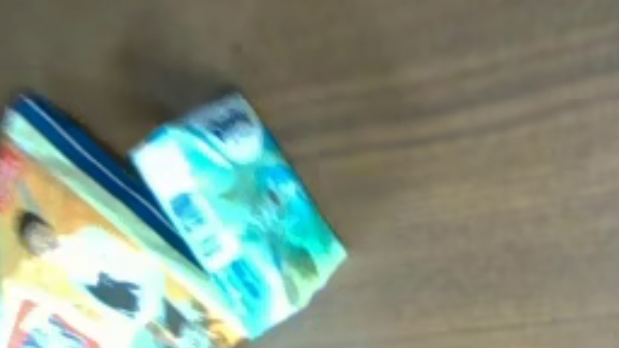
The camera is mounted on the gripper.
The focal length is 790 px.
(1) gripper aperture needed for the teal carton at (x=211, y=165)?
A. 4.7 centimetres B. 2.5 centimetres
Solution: A
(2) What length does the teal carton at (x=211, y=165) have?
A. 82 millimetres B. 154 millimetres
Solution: A
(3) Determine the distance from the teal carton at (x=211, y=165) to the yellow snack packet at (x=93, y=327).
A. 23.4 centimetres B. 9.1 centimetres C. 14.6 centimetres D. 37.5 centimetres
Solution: B
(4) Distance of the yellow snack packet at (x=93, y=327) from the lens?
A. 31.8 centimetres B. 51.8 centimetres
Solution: A
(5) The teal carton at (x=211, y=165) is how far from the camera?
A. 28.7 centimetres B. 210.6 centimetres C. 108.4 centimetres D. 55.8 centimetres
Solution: A
